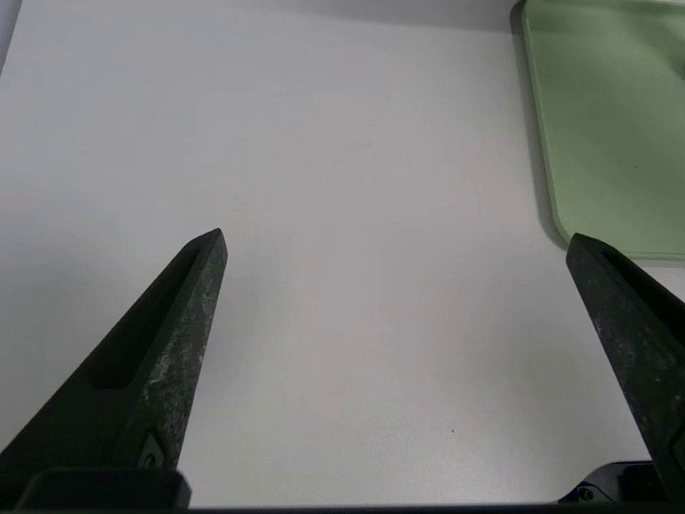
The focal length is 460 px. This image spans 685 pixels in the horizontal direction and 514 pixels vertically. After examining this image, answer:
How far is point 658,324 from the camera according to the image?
89 millimetres

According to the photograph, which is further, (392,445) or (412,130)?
(412,130)

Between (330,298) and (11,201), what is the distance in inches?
9.07

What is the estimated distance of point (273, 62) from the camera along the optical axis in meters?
0.385

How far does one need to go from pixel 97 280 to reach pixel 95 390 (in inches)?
10.68

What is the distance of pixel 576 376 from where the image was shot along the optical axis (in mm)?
315

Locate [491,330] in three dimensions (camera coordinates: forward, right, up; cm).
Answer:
(32.2, 10.6, -5.2)

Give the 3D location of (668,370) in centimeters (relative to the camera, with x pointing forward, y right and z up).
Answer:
(8.3, 6.2, -2.2)

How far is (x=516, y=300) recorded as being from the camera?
331 mm

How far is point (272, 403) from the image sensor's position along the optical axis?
0.967 feet

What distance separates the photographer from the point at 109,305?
12.11 inches

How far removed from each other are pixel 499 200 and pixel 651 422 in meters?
0.287

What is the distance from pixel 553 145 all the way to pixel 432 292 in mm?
170

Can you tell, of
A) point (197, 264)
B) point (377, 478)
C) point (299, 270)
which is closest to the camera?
point (197, 264)

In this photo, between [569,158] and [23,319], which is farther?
[569,158]

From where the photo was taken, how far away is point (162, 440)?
0.257 ft

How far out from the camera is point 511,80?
1.311 feet
